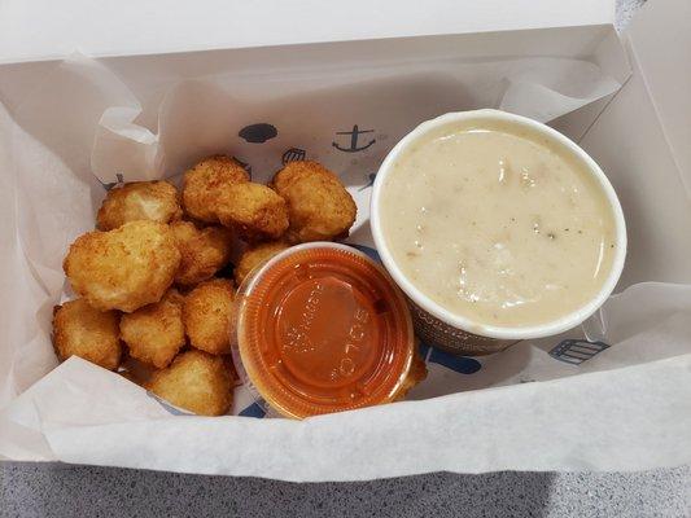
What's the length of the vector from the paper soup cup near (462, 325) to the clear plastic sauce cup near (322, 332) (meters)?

Estimated: 0.062 m.

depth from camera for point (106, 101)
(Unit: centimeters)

39.5 cm.

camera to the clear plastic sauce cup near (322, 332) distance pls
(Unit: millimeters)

Approximately 396 mm.

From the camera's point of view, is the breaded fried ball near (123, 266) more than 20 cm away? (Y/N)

Y

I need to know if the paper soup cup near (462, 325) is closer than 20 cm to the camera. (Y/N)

N

